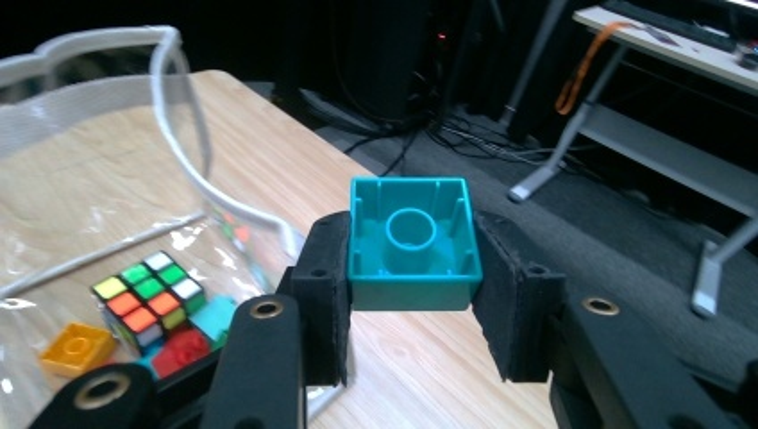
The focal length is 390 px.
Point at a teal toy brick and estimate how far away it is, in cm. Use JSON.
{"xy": [413, 265], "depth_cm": 8.8}
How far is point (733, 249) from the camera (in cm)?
151.9
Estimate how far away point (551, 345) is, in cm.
7.0
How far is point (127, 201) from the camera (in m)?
0.420
